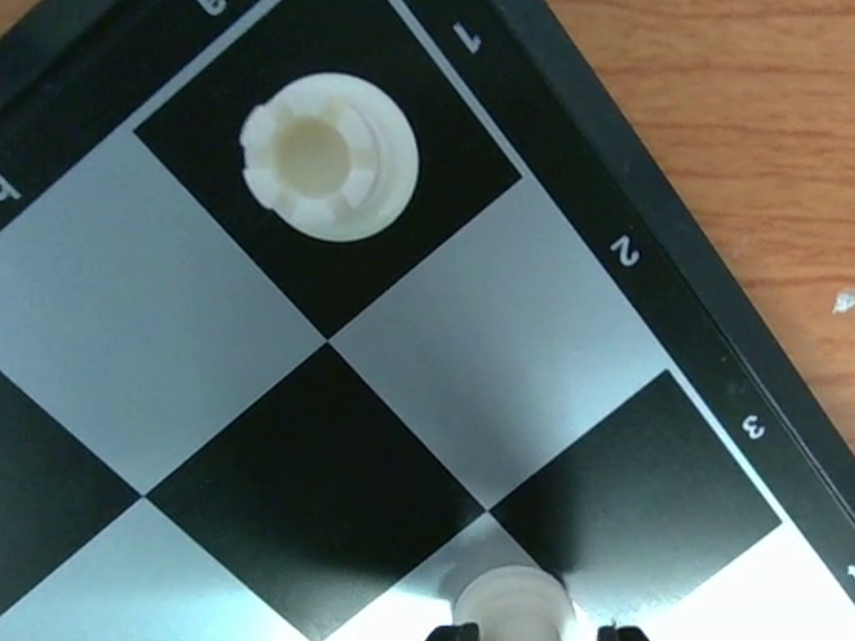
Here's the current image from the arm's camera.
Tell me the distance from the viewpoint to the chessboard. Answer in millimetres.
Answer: ~95 millimetres.
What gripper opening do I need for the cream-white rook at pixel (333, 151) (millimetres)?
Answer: ~18 millimetres.
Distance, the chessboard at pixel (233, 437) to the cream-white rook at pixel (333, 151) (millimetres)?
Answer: ~38 millimetres.
